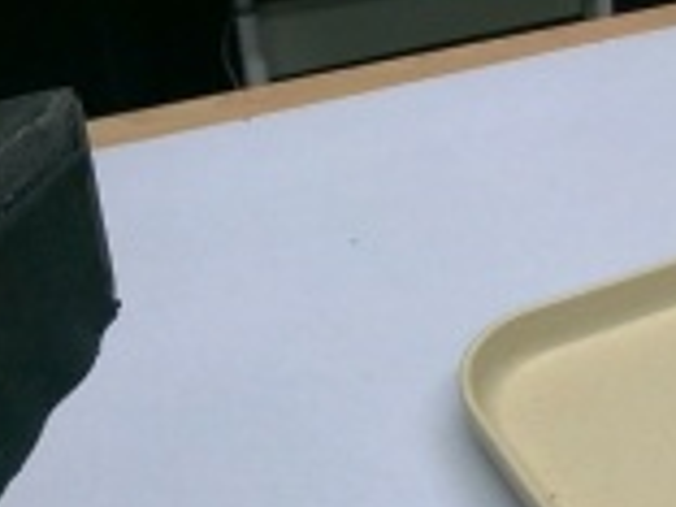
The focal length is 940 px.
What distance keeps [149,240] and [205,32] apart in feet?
4.79

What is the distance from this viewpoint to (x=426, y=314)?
304 millimetres

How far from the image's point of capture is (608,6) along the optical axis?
1.76 metres

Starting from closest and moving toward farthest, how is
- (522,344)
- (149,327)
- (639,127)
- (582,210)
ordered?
(522,344) → (149,327) → (582,210) → (639,127)

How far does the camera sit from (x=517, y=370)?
265 mm

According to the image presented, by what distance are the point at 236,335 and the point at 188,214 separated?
0.313 feet

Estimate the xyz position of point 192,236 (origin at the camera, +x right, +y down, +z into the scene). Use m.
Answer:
(-0.053, -0.007, 0.371)

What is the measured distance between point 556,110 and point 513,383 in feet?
0.69

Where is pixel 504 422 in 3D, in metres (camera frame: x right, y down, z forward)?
(0.044, 0.044, 0.250)

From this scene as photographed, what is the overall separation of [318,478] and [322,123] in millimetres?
240

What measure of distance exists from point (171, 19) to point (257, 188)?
142.3 centimetres

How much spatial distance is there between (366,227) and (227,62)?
4.893 feet

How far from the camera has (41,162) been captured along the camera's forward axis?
0.297ft

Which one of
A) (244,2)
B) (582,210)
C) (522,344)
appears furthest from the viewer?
(244,2)

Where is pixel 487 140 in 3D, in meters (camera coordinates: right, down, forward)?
(0.067, -0.050, 0.415)

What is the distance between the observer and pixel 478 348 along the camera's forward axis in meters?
0.26

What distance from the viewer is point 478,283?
31.4 centimetres

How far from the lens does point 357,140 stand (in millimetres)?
432

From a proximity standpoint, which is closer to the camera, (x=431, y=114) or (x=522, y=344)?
(x=522, y=344)

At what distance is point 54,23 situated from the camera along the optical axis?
1.71 meters

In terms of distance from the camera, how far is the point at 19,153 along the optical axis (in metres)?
0.09

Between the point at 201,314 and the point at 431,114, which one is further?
the point at 431,114
